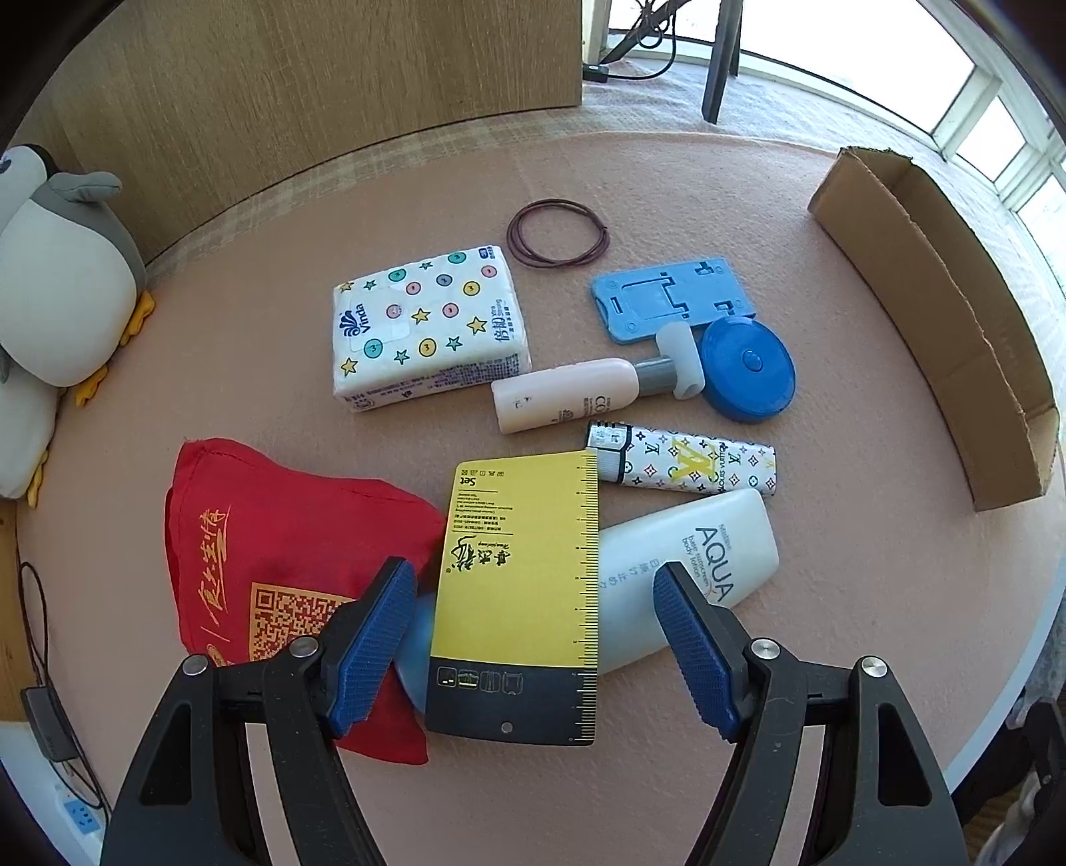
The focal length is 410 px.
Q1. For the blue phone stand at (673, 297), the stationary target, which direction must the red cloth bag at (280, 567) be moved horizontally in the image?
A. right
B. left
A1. A

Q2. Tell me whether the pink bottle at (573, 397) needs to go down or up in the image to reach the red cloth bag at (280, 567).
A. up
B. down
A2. B

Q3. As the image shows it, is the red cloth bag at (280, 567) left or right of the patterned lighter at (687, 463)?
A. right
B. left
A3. B

